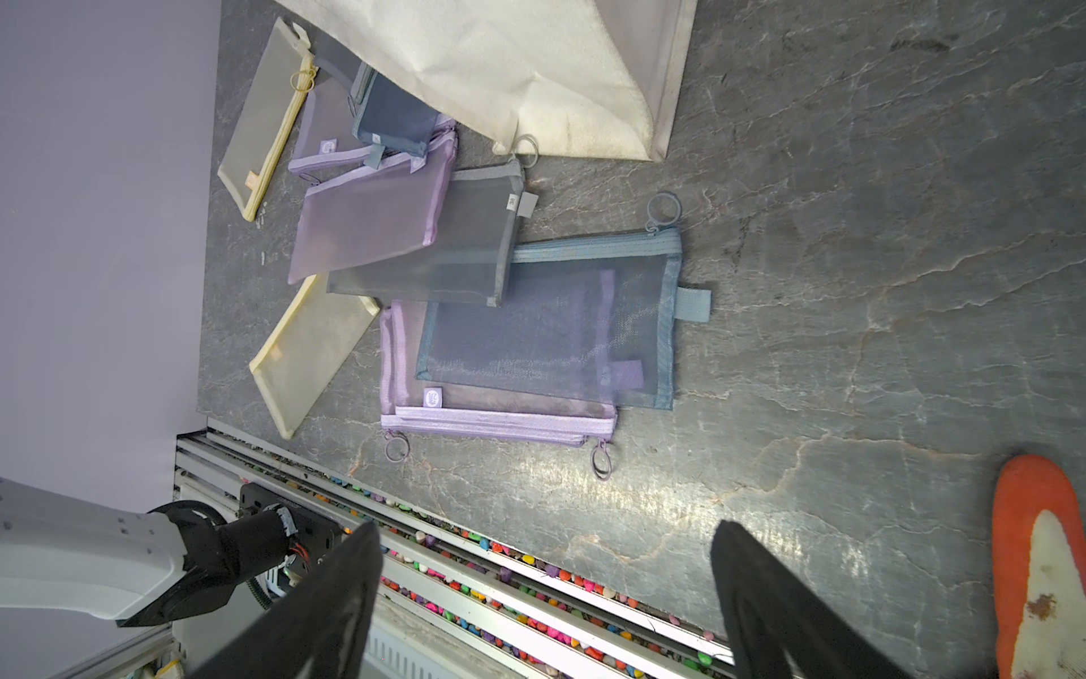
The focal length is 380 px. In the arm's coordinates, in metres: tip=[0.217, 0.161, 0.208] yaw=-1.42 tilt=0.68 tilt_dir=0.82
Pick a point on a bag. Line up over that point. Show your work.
Bag: at (458, 270)
Going straight down, the gripper lands at: (671, 420)
Gap right in the image ≈ -0.167 m
Gap up in the image ≈ 0.108 m
Image right, in the arm's axes = (cos(yaw), sin(yaw)) = (cos(-1.42), sin(-1.42)) = (0.150, -0.989)
Image up, in the arm's axes = (-sin(yaw), cos(yaw)) = (0.989, 0.150)
Move = gap right × image right + gap up × image up = -0.167 × (0.150, -0.989) + 0.108 × (0.989, 0.150) = (0.082, 0.181) m
Goal = tip + move = (0.217, 0.161) + (0.082, 0.181) = (0.299, 0.342) m
Distance to move = √(0.082² + 0.181²) = 0.199 m
Already lined up (within 0.02 m)? 0.199 ≥ 0.02, so no
